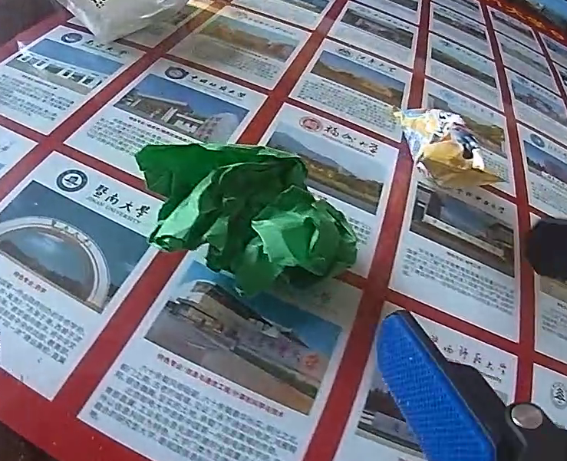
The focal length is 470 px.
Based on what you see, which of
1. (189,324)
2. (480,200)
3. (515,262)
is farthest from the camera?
(480,200)

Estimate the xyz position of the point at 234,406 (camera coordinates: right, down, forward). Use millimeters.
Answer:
(-14, 59, 150)

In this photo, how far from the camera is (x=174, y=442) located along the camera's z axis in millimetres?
137

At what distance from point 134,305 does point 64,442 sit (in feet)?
0.187

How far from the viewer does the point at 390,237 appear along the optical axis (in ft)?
0.716

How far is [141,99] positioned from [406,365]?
0.646 ft

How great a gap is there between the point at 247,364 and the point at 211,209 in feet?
0.184

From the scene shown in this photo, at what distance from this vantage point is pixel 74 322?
15.2cm

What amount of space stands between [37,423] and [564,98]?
0.491m

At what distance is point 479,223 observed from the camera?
242 millimetres

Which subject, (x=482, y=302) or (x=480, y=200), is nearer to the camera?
(x=482, y=302)

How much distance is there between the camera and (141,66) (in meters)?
0.258

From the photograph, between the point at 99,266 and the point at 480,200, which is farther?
the point at 480,200

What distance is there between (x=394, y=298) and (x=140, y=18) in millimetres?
217

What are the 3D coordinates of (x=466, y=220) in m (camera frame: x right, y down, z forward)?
(0.099, -0.004, 0.241)

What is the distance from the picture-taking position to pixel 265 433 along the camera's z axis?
0.483 feet

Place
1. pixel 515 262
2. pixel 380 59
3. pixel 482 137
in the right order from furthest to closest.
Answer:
pixel 380 59, pixel 482 137, pixel 515 262

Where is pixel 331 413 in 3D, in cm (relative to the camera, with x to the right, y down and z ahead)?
(1.9, 6.4, 15.8)

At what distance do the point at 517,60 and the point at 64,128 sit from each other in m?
0.431

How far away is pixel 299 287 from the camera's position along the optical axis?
7.39 inches

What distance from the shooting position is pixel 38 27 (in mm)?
265

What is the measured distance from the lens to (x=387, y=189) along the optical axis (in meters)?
0.239
